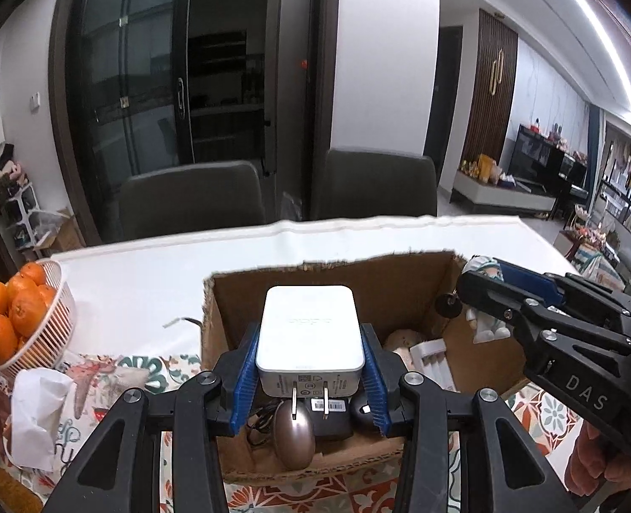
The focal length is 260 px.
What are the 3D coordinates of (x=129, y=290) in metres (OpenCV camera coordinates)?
(-0.320, 0.055, 0.361)

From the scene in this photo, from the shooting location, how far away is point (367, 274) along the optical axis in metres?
0.220

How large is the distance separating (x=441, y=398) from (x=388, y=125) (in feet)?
4.764

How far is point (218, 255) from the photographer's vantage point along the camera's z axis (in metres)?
0.450

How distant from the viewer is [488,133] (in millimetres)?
2136

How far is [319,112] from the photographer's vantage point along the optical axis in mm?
1158

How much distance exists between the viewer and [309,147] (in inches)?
55.02

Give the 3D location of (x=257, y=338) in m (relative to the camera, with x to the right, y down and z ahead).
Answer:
(-0.025, 0.035, 0.104)

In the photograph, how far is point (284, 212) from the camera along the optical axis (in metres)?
1.703

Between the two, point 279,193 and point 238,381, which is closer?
point 238,381

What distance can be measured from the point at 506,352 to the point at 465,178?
2.650 m

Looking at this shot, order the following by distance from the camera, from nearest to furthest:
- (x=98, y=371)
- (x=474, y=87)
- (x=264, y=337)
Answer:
(x=264, y=337), (x=98, y=371), (x=474, y=87)

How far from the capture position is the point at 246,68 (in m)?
2.422

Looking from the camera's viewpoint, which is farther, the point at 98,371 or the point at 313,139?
the point at 313,139

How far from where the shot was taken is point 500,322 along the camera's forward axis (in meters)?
0.099

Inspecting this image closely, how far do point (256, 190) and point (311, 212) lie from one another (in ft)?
3.467

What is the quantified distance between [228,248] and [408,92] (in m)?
1.293

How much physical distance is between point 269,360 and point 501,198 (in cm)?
296.1

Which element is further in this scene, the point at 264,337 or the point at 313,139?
the point at 313,139

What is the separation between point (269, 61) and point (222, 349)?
1481 mm

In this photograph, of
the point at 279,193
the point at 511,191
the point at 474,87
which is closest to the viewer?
the point at 279,193

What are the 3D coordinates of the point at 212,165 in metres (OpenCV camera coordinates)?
(-0.236, -0.212, 0.539)

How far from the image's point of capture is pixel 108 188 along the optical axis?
1155 millimetres
